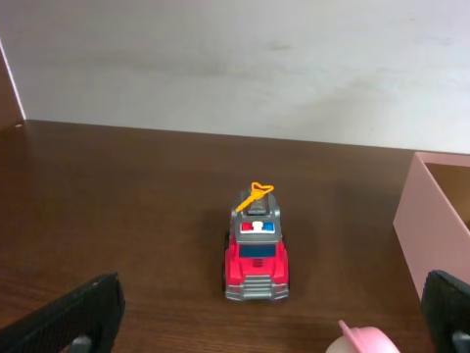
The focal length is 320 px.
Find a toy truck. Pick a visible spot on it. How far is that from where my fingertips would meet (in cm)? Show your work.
Where the fingertips would meet: pixel (272, 290), depth ~ 9.5 cm
Toy truck: pixel (256, 251), depth ~ 27.9 cm
Ahead = object depth - fingertip depth = 27.9 - 9.5 = 18.4 cm
Right of the fingertips ~ -1.6 cm
Down from the fingertips ~ 3.1 cm
Distance = sqrt(ahead**2 + right**2 + down**2) = sqrt(18.4**2 + (-1.6)**2 + 3.1**2) = 18.7 cm
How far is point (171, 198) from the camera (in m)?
0.435
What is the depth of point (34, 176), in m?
0.465
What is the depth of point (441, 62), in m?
0.544
